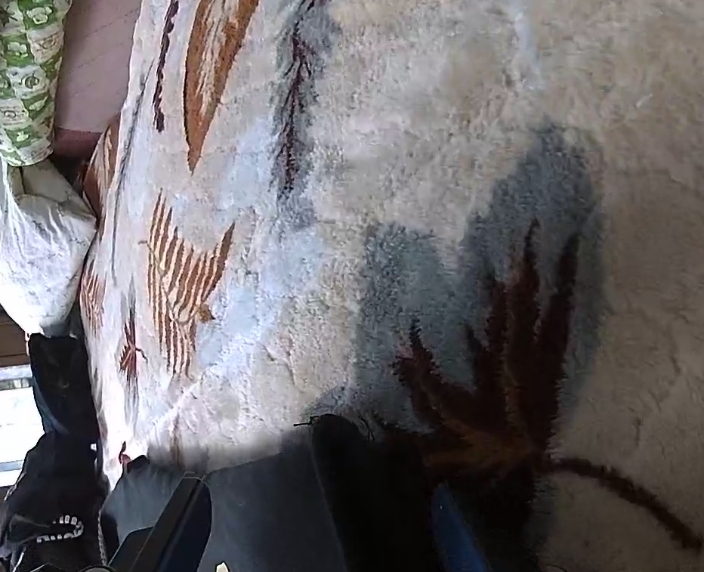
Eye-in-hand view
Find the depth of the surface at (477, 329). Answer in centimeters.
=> ~10.8 centimeters.
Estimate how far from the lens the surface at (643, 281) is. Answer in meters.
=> ~0.075 meters.
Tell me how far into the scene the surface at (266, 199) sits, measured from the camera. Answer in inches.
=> ~7.7 inches.
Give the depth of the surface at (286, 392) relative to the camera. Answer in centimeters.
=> ~18.0 centimeters.
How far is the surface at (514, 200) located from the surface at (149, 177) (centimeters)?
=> ~34.3 centimeters.
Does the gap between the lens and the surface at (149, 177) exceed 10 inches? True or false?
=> True.
